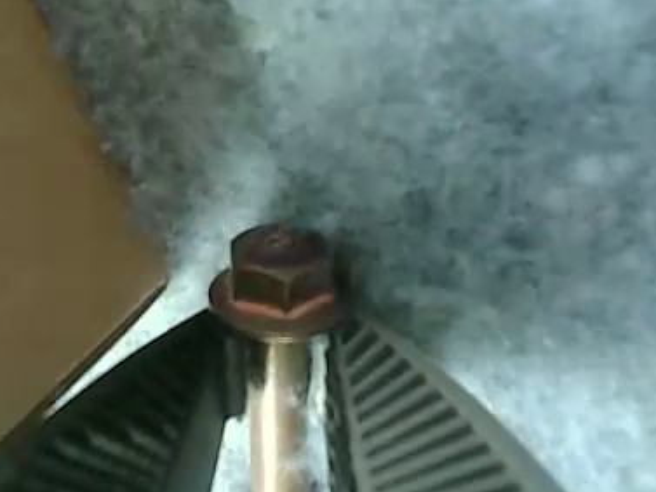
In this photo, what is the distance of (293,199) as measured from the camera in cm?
11.6

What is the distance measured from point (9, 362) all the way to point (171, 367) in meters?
0.025

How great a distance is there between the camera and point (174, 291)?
12.9 centimetres

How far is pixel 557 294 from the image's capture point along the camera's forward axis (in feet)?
0.363

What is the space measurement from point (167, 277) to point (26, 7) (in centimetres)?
4.7

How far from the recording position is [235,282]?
112mm

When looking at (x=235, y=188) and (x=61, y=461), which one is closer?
(x=61, y=461)

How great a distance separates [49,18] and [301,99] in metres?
0.041

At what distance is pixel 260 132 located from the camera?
11.3cm

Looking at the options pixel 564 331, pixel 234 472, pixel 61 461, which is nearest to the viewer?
pixel 61 461

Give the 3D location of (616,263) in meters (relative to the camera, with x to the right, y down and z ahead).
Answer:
(0.038, 0.002, 0.107)

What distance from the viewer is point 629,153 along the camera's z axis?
10.0 cm

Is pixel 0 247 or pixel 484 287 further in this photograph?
pixel 484 287

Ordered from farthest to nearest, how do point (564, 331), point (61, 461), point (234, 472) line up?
1. point (234, 472)
2. point (564, 331)
3. point (61, 461)

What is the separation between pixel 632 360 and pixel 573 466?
2.0 cm

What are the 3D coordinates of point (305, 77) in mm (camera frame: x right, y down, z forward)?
(-3, -23, 107)

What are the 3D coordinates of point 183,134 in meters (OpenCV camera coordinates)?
(-0.022, -0.017, 0.116)

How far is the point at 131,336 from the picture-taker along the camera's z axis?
13.5 centimetres

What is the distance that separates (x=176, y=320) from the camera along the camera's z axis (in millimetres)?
131

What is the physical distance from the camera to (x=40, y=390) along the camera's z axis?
0.306ft

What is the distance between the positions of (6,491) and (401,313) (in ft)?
0.193

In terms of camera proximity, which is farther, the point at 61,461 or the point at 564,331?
the point at 564,331
